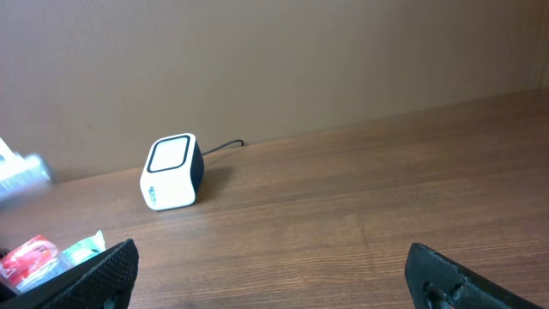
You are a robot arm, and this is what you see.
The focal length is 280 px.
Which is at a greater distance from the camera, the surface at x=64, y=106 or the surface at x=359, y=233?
My answer is the surface at x=64, y=106.

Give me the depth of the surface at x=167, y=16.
Roughly 51.9 cm.

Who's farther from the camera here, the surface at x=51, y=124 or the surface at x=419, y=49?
The surface at x=51, y=124 is the farther one.

